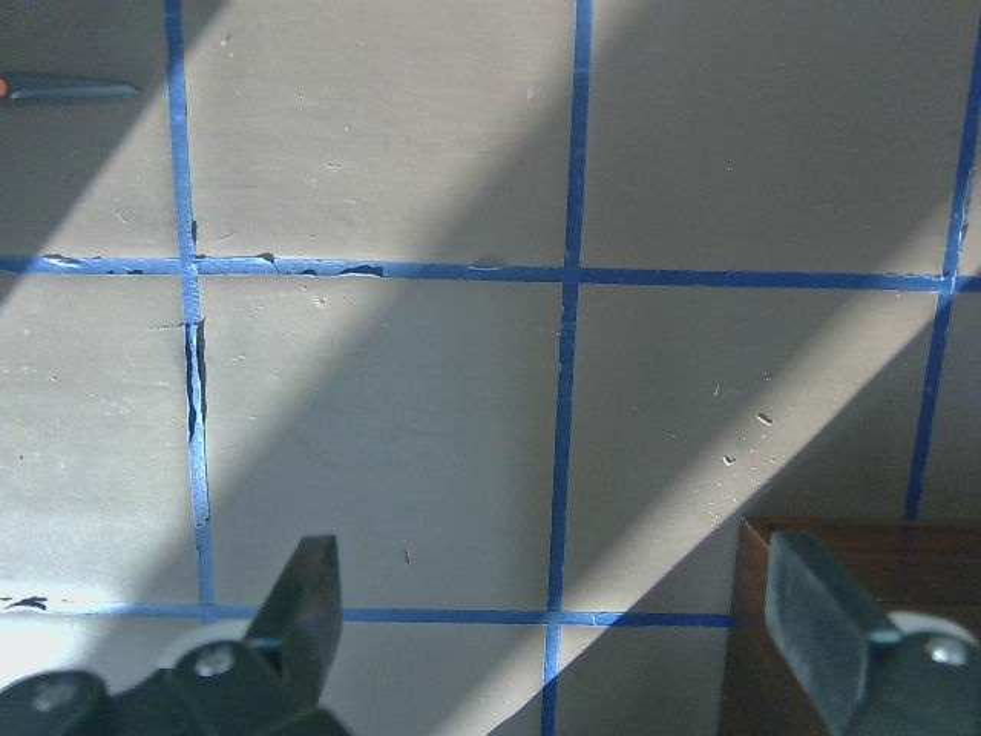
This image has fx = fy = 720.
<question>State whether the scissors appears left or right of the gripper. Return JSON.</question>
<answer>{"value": "left"}</answer>
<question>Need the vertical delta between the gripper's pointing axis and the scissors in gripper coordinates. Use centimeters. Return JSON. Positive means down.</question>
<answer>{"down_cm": -14.5}</answer>
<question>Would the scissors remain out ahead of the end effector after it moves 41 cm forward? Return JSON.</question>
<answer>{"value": false}</answer>
